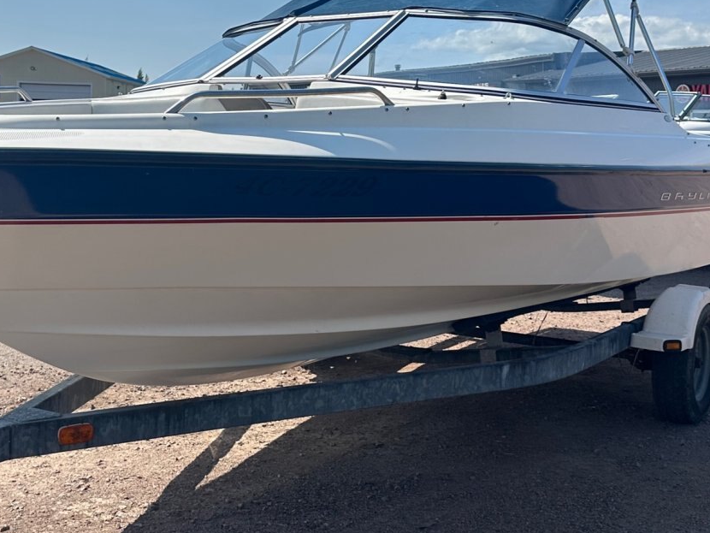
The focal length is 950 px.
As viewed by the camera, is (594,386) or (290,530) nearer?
(290,530)

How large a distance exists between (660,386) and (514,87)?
5.39 feet

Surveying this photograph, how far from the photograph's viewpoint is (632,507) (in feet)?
12.6

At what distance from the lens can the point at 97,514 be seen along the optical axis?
3619 mm

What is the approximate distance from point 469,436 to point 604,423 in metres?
0.75

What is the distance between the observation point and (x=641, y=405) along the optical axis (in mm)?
5225

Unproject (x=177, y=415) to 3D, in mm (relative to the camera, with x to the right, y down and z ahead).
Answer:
(-597, 500, 3202)

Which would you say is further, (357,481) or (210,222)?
(357,481)

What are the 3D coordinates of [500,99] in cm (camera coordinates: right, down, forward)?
(60, -69, 394)

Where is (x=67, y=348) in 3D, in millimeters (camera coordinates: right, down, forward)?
(-972, 278, 3186)

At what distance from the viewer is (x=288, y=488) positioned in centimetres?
395

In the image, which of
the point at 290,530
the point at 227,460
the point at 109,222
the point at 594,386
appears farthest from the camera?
the point at 594,386

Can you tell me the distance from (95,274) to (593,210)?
224 centimetres

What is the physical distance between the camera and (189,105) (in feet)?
12.5

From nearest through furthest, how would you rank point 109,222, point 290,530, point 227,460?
point 109,222
point 290,530
point 227,460

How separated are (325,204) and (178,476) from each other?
1.50 meters

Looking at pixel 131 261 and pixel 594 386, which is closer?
pixel 131 261

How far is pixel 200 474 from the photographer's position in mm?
4079

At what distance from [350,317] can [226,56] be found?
5.38ft

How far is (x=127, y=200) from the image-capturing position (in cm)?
294

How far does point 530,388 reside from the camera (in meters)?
5.56

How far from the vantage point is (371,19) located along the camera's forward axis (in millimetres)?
4433

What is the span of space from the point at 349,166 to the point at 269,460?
1626 mm
